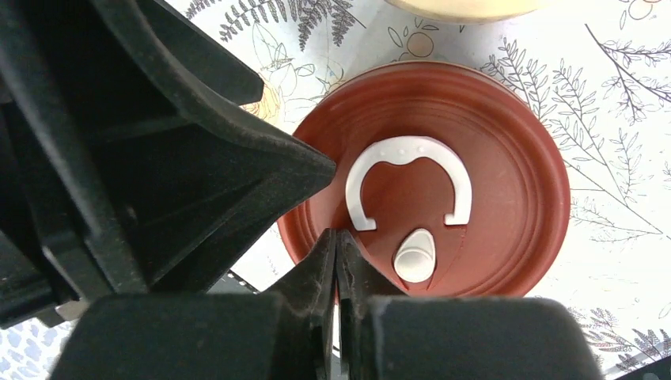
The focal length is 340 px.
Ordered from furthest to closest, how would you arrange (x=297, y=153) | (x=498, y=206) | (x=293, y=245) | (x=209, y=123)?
(x=293, y=245) > (x=498, y=206) > (x=297, y=153) > (x=209, y=123)

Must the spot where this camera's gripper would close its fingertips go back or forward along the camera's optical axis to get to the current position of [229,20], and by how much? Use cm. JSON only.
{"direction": "forward", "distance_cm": 3.0}

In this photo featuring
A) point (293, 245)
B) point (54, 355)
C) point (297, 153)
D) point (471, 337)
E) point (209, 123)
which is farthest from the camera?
point (54, 355)

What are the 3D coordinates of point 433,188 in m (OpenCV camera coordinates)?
(0.035, -0.002, 0.127)

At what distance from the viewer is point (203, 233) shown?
8.8 centimetres

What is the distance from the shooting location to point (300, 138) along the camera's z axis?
13.2 centimetres

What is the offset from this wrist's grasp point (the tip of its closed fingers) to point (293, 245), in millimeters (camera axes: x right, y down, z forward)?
(-19, 4, -1)

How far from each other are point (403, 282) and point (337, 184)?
0.051 metres

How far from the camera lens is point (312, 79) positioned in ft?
0.602

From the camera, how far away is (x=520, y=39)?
0.511 ft

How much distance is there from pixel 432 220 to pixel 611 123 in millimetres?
108

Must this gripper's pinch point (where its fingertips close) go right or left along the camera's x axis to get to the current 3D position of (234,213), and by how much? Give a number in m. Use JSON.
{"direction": "left", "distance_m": 0.029}

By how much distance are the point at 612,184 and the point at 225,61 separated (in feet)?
0.642

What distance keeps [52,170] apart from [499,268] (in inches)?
5.56

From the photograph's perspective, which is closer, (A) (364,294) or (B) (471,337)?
(B) (471,337)

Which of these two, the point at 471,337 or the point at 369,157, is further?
the point at 369,157

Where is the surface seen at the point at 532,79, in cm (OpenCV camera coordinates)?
(9.2, -5.4, 16.1)

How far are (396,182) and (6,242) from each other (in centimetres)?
10.8

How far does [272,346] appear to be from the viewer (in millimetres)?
32

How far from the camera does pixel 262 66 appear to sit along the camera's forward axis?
0.610 ft

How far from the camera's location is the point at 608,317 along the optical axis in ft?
0.667

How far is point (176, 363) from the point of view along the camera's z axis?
30 millimetres

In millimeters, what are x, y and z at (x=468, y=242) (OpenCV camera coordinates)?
(50, 19, 133)

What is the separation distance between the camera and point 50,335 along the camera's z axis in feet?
1.112

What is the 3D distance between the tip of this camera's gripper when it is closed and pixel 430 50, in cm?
10.0

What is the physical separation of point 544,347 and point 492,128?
10.0 centimetres
